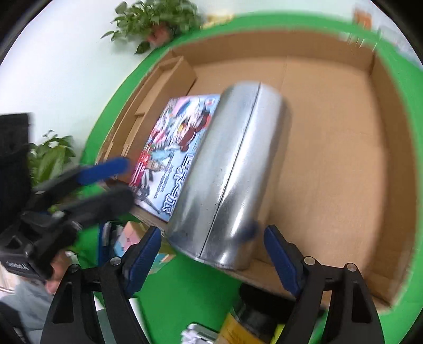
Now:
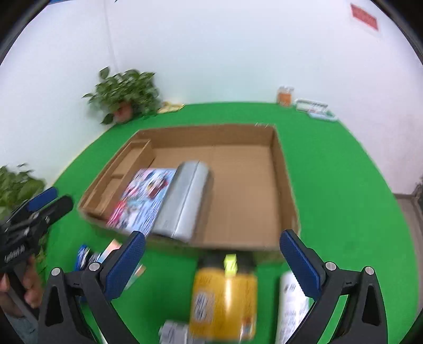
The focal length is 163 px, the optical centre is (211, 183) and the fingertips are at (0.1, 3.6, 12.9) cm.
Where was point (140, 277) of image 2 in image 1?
[168, 264]
